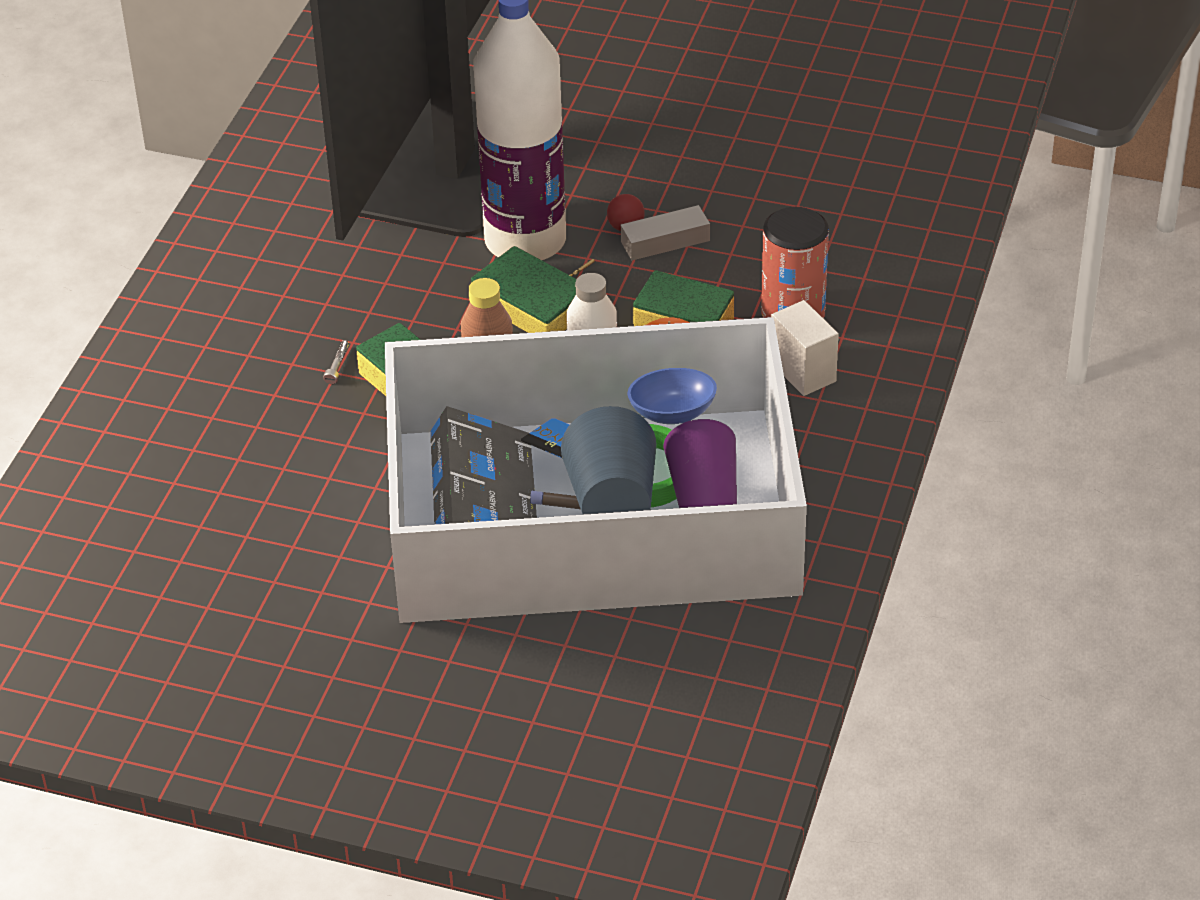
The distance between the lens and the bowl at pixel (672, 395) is 2.79 metres.
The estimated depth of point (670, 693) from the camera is 2.62 metres.
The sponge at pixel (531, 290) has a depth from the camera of 2.98 metres.
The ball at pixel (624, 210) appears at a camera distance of 3.06 metres.
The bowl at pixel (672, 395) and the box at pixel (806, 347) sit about 0.16 metres from each other.
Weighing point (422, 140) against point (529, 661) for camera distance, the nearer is point (529, 661).
